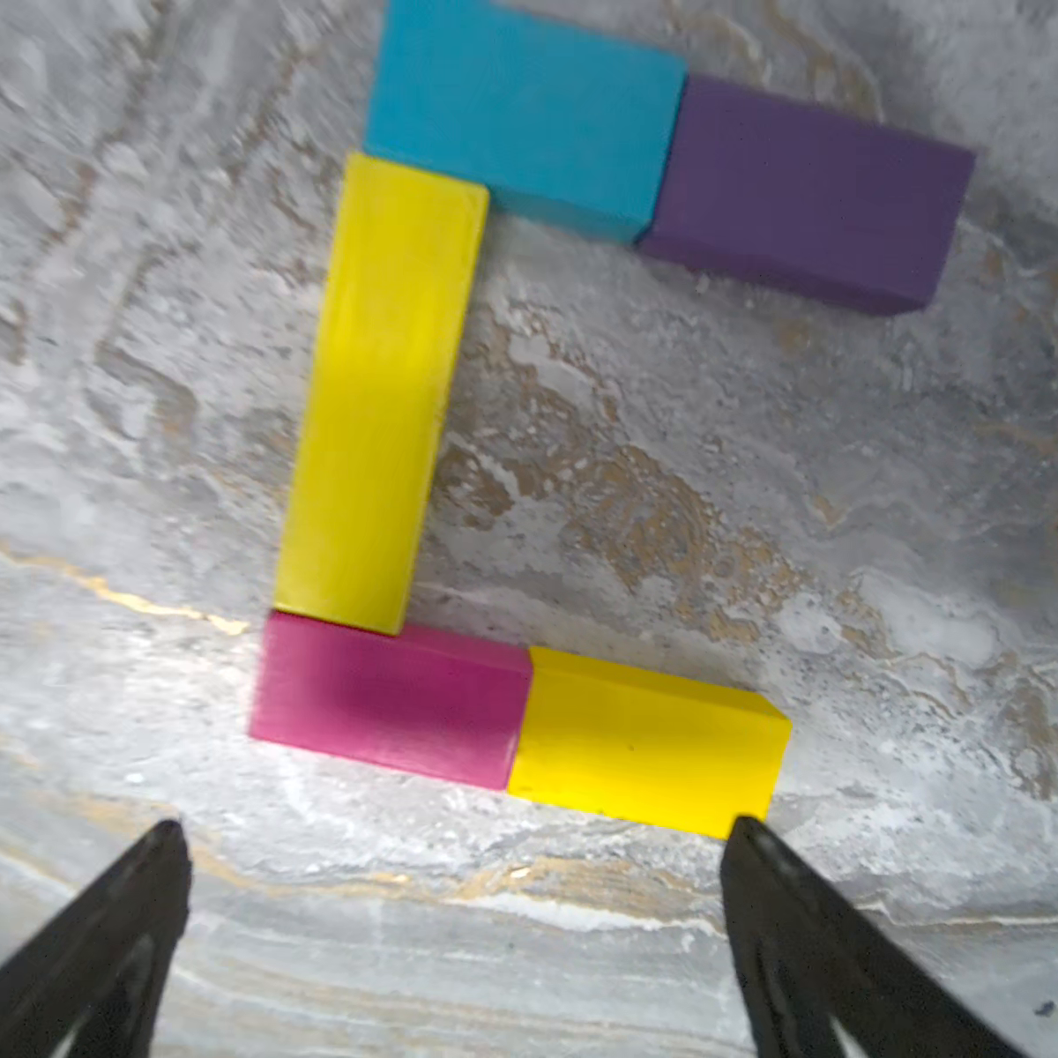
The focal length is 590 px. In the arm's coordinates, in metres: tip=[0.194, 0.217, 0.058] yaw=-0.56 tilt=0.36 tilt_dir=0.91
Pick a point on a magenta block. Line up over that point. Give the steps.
Magenta block: at (384, 702)
Going straight down, the gripper lands at: (464, 741)
Gap right in the image ≈ -0.018 m
Gap up in the image ≈ 0.009 m
Image right, in the arm's axes = (cos(yaw), sin(yaw)) = (cos(-0.56), sin(-0.56)) = (0.847, -0.531)
Image up, in the arm's axes = (-sin(yaw), cos(yaw)) = (0.531, 0.847)
Move = gap right * image right + gap up * image up = -0.018 * (0.847, -0.531) + 0.009 * (0.531, 0.847) = (-0.010, 0.017) m
Goal = tip + move = (0.194, 0.217) + (-0.010, 0.017) = (0.184, 0.234) m
Length of the move = sqrt((-0.010)^2 + 0.017^2) = 0.01972 m
Already lined up (within 0.02 m)? 0.01972 < 0.02, so yes
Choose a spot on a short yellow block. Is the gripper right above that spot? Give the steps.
Short yellow block: at (646, 741)
Going straight down, the gripper lands at: (464, 741)
Gap right in the image ≈ 0.042 m
Gap up in the image ≈ -0.001 m
Image right, in the arm's axes = (cos(yaw), sin(yaw)) = (cos(-0.56), sin(-0.56)) = (0.847, -0.531)
Image up, in the arm's axes = (-sin(yaw), cos(yaw)) = (0.531, 0.847)
Move = gap right * image right + gap up * image up = 0.042 * (0.847, -0.531) + (-0.001) * (0.531, 0.847) = (0.035, -0.023) m
Goal = tip + move = (0.194, 0.217) + (0.035, -0.023) = (0.229, 0.194) m
Length of the move = sqrt(0.035^2 + (-0.023)^2) = 0.042 m
Lined up (within 0.02 m)? 0.042 >= 0.02, so no
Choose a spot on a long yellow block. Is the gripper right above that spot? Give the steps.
Long yellow block: at (384, 393)
Going straight down, the gripper lands at: (464, 741)
Gap right in the image ≈ -0.017 m
Gap up in the image ≈ 0.072 m
Image right, in the arm's axes = (cos(yaw), sin(yaw)) = (cos(-0.56), sin(-0.56)) = (0.847, -0.531)
Image up, in the arm's axes = (-sin(yaw), cos(yaw)) = (0.531, 0.847)
Move = gap right * image right + gap up * image up = -0.017 * (0.847, -0.531) + 0.072 * (0.531, 0.847) = (0.024, 0.070) m
Goal = tip + move = (0.194, 0.217) + (0.024, 0.070) = (0.218, 0.287) m
Length of the move = sqrt(0.024^2 + 0.070^2) = 0.074 m
Lined up (within 0.02 m)? 0.074 >= 0.02, so no
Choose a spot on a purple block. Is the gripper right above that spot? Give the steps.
Purple block: at (808, 192)
Going straight down, the gripper lands at: (464, 741)
Gap right in the image ≈ 0.070 m
Gap up in the image ≈ 0.111 m
Image right, in the arm's axes = (cos(yaw), sin(yaw)) = (cos(-0.56), sin(-0.56)) = (0.847, -0.531)
Image up, in the arm's axes = (-sin(yaw), cos(yaw)) = (0.531, 0.847)
Move = gap right * image right + gap up * image up = 0.070 * (0.847, -0.531) + 0.111 * (0.531, 0.847) = (0.118, 0.057) m
Goal = tip + move = (0.194, 0.217) + (0.118, 0.057) = (0.312, 0.274) m
Length of the move = sqrt(0.118^2 + 0.057^2) = 0.131 m
Lined up (within 0.02 m)? 0.131 >= 0.02, so no
